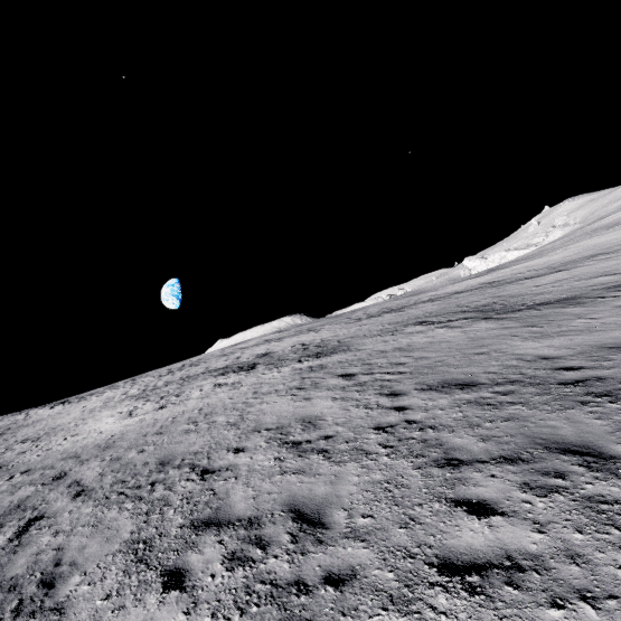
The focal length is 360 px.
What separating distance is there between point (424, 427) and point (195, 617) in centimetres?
507

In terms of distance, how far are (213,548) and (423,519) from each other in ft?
9.99

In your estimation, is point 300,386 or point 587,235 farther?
point 587,235

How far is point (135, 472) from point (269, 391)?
6098 millimetres

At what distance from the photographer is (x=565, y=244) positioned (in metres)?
50.1

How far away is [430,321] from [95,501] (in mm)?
18779

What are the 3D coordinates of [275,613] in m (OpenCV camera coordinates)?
(-0.38, 3.25, 3.99)

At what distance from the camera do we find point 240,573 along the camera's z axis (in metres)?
4.73

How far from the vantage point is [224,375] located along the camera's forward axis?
24913 millimetres

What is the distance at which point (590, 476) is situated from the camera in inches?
193

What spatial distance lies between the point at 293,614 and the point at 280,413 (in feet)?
24.0

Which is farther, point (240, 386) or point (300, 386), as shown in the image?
point (240, 386)

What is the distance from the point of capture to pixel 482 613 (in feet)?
11.3

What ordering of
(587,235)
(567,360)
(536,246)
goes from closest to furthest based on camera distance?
(567,360) < (587,235) < (536,246)

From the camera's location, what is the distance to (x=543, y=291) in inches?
872

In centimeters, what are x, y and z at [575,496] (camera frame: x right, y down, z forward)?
(324, 227, 461)

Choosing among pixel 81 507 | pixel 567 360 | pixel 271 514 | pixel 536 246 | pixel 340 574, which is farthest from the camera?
pixel 536 246

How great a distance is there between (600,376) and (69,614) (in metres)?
10.2

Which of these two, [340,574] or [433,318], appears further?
[433,318]

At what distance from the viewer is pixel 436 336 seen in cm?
1702

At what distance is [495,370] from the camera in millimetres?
10038

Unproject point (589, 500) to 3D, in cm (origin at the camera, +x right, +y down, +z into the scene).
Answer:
(330, 226, 448)

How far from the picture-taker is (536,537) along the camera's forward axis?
4.14m
